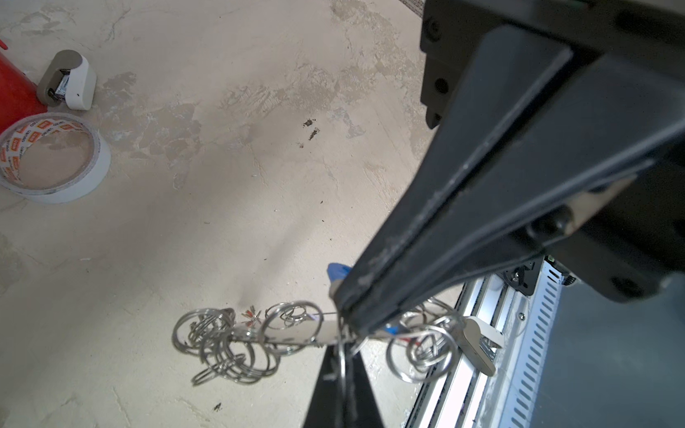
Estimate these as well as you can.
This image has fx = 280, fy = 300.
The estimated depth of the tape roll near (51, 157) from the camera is 30.5 cm.
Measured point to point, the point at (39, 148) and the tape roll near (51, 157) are 1.6 cm apart.
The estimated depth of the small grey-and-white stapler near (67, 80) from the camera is 31.1 cm.
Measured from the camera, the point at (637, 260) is 8.5 cm away.
